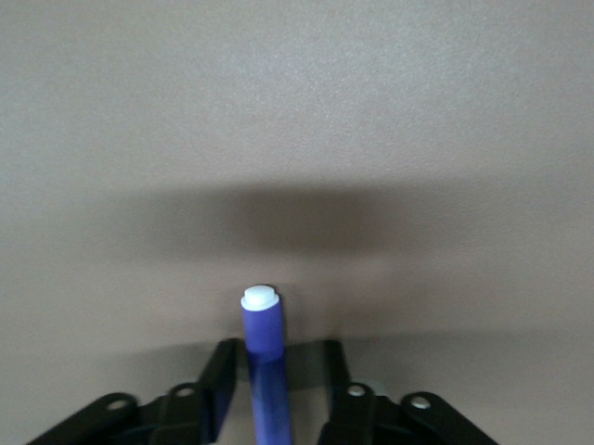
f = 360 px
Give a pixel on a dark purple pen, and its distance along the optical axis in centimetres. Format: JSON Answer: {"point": [265, 357], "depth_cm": 14.4}
